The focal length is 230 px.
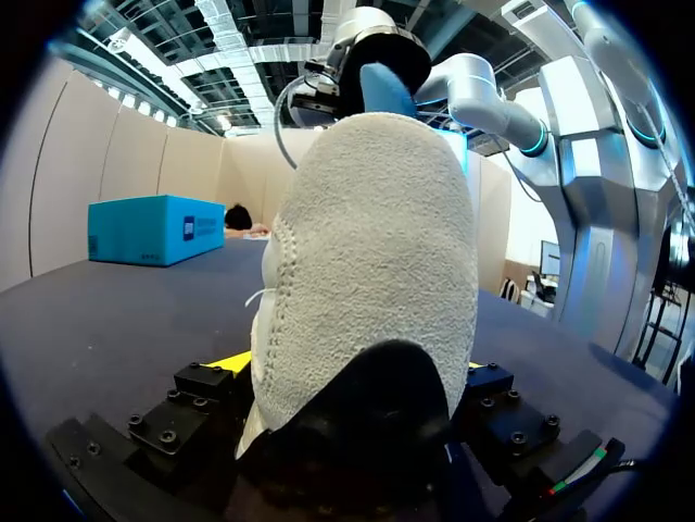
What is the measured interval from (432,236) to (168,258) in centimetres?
47.8

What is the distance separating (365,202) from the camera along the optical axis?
57 mm

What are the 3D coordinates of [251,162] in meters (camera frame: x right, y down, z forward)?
(-1.080, -1.193, 2.288)

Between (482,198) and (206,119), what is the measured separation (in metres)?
5.595

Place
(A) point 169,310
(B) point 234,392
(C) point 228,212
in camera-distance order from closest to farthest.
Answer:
(B) point 234,392 < (A) point 169,310 < (C) point 228,212

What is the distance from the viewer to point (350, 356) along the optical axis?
1.95 inches

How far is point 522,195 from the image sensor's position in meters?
2.293

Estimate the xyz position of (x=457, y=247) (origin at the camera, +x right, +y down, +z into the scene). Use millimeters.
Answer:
(30, -5, 57)

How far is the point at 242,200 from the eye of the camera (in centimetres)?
236.2

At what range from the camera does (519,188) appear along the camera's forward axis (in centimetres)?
234.6

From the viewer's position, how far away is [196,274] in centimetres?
33.6

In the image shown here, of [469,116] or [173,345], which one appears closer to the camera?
[173,345]

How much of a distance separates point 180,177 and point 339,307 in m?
2.780

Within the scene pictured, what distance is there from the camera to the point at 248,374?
80mm

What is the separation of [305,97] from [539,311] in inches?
86.31

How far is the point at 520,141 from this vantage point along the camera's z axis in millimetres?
393

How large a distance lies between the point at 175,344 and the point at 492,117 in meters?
0.633

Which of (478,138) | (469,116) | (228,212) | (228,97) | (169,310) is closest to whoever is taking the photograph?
(169,310)

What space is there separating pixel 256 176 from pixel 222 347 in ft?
8.427

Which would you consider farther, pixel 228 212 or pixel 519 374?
pixel 228 212

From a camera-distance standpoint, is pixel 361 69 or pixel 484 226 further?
pixel 484 226

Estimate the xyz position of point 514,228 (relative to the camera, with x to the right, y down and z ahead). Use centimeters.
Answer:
(225.7, -50.4, 244.1)

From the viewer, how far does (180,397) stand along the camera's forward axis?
5.1 centimetres
